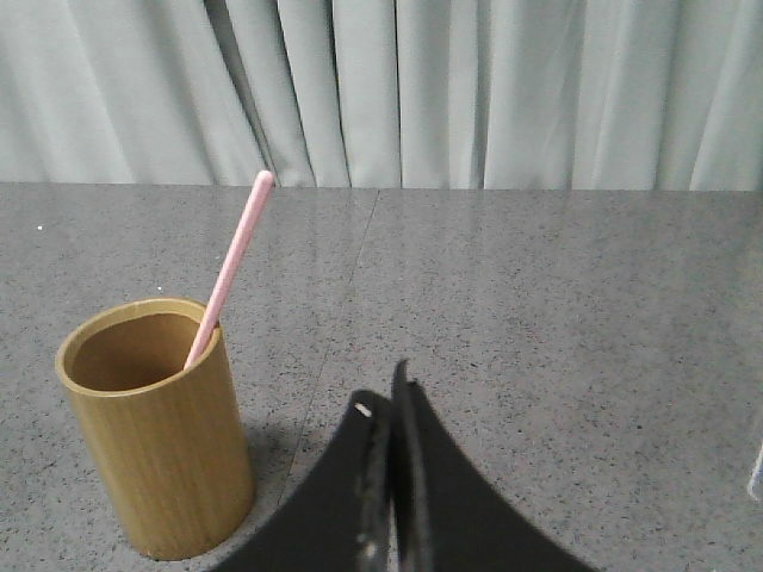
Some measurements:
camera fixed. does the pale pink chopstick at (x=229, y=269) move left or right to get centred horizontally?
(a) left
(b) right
b
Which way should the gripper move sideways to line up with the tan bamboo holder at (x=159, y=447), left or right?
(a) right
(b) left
b
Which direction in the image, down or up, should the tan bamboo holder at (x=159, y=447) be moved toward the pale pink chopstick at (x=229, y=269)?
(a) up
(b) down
a
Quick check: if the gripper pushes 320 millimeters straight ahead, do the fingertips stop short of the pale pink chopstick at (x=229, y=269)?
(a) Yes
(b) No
b
